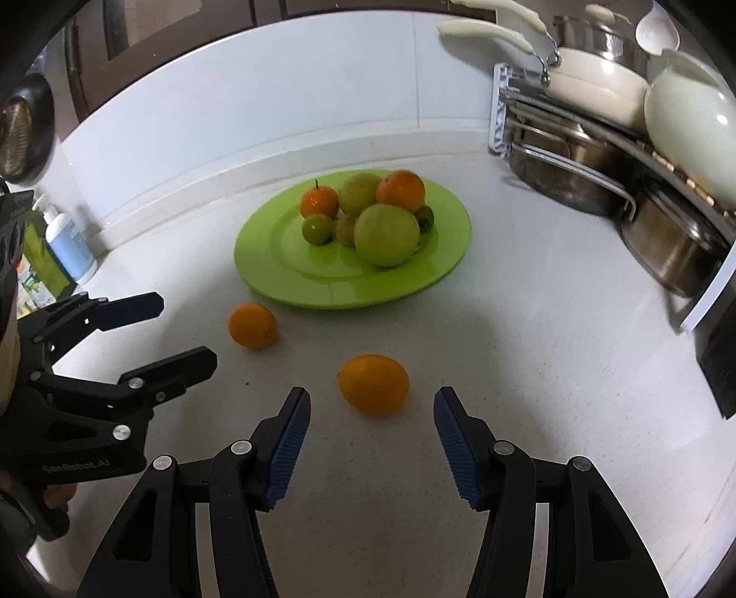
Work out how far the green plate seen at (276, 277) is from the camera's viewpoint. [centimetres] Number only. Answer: 21.5
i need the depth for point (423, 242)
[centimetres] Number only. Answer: 22.9
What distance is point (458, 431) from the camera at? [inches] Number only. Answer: 3.4
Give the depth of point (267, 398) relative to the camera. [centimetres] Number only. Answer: 16.5
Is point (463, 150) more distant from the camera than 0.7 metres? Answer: no
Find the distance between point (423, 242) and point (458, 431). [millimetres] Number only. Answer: 176
